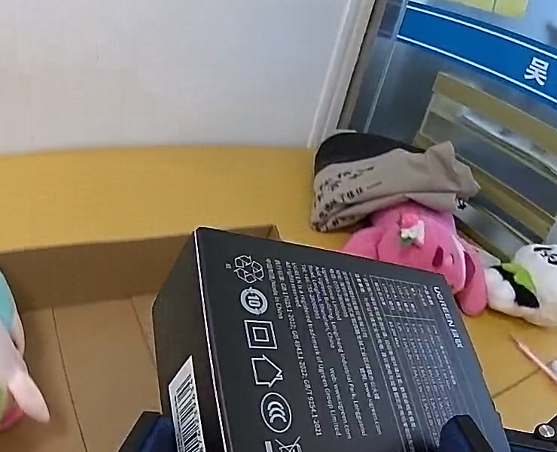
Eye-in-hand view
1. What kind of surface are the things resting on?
A yellow tabletop
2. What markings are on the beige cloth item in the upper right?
It has dark printed writing on it.
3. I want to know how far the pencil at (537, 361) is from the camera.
About 58.3 cm from the camera.
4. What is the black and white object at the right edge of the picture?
A plush toy
